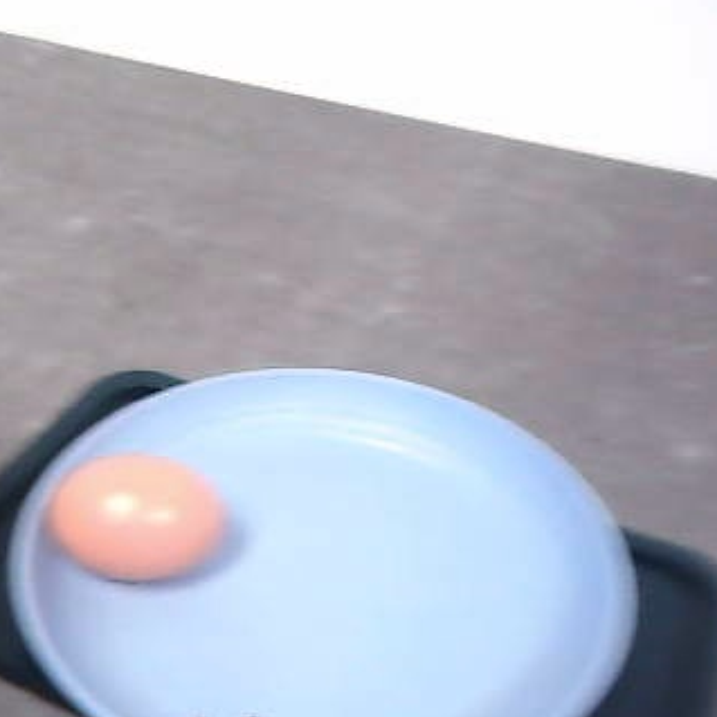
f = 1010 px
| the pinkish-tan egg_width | 2.3 inches |
